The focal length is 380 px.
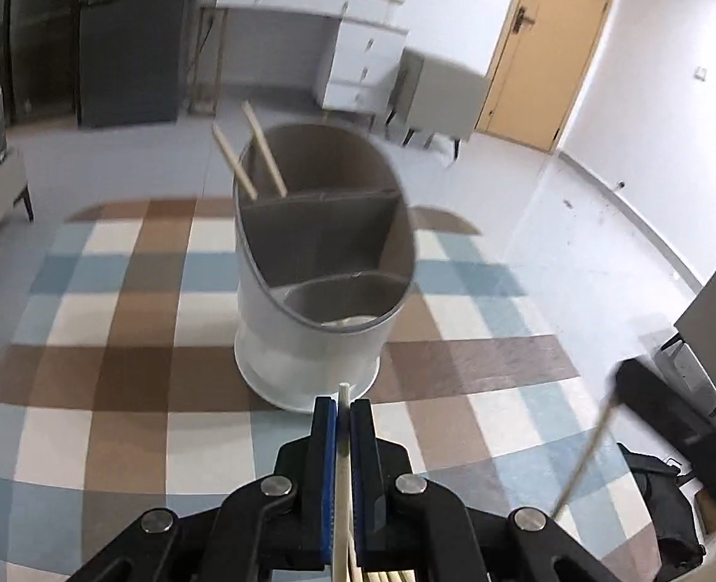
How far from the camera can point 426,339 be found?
365mm

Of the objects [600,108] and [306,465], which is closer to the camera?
[306,465]

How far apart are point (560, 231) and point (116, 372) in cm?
176.4

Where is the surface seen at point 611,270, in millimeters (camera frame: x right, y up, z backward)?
(1156, 112, -1461)

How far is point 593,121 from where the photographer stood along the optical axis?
7.992ft

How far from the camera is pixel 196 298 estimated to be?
335 millimetres

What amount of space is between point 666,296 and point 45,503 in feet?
7.442

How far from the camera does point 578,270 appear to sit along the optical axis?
134.3 cm

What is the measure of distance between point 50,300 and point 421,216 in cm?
48.6

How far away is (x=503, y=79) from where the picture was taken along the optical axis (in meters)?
2.279

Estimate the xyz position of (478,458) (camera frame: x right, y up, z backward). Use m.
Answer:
(0.100, -0.135, -0.280)

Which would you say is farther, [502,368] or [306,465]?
[502,368]

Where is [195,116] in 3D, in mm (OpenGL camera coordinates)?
(-772, 859, -1593)

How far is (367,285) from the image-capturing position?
0.760 feet

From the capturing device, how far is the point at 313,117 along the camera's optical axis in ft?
5.952

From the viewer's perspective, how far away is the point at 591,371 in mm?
926

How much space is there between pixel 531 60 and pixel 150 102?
8.106ft

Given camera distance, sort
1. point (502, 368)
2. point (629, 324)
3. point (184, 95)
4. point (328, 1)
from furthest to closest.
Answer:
point (184, 95), point (328, 1), point (629, 324), point (502, 368)

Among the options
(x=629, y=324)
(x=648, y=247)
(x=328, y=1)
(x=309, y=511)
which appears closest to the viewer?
(x=309, y=511)

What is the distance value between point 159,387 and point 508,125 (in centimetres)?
297.8

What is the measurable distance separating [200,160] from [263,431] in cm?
127.1

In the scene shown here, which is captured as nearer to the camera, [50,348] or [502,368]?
[50,348]

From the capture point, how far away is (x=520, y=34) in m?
2.035
